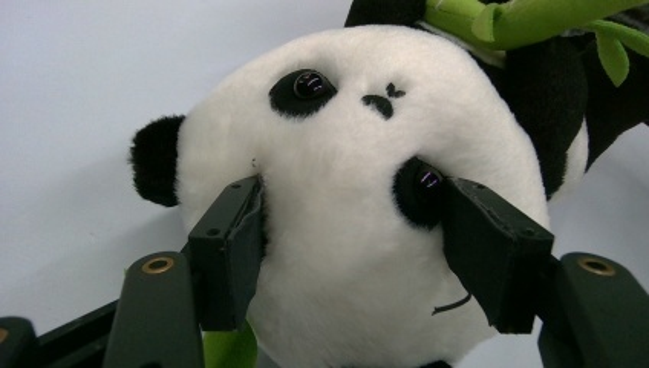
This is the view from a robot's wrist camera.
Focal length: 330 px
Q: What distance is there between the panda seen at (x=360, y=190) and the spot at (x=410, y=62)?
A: ~4.0 centimetres.
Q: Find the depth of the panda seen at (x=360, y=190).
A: ~9.9 centimetres.
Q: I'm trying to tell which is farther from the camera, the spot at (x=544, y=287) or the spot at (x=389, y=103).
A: The spot at (x=389, y=103).
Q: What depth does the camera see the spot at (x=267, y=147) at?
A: ~9.6 centimetres.
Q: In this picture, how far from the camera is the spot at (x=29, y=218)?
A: ~13.8 centimetres.
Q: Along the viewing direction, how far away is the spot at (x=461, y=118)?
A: ~9.1 centimetres.
